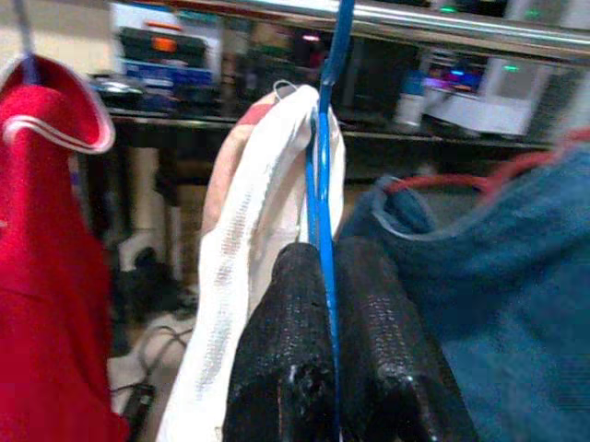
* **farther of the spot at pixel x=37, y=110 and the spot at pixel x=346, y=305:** spot at pixel x=37, y=110
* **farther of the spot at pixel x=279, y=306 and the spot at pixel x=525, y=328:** spot at pixel x=525, y=328
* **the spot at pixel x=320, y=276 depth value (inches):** 3
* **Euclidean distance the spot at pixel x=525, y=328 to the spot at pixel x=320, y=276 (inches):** 9
